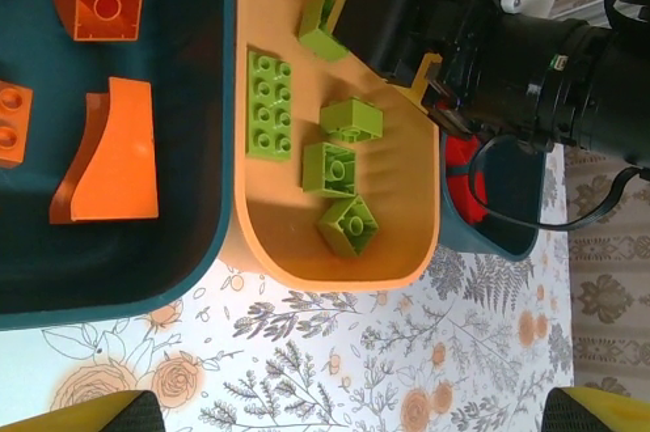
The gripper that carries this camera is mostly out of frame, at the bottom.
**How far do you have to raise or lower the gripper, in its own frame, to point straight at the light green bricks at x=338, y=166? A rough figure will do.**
4 cm down

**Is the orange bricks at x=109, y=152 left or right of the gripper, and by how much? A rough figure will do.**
10 cm left

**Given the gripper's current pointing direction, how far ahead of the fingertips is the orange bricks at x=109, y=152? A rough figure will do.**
14 cm

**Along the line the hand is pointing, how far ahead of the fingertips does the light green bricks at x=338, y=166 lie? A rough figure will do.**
26 cm

